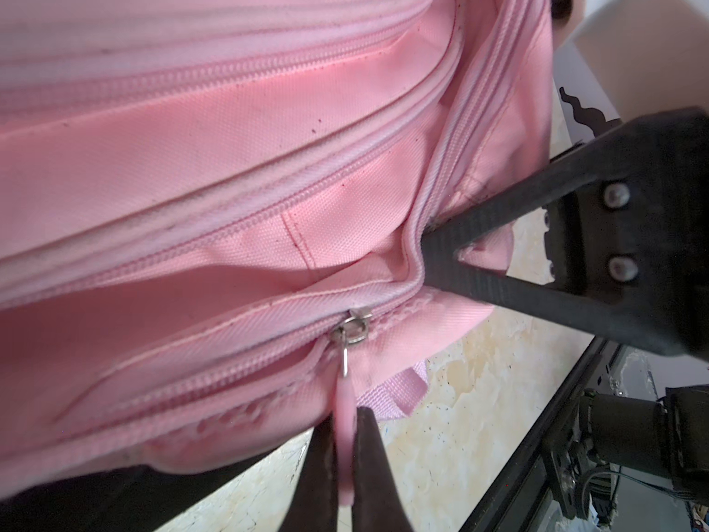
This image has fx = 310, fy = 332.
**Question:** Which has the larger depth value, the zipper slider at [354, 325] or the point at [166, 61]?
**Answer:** zipper slider at [354, 325]

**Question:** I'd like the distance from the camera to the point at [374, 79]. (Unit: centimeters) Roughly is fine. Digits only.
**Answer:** 9

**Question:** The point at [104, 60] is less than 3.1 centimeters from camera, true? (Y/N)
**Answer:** N.

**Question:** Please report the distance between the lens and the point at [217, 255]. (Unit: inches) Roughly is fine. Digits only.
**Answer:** 3

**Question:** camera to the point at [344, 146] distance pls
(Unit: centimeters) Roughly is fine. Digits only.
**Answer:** 9

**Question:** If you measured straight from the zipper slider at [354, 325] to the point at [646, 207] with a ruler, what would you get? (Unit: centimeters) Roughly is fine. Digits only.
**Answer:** 9

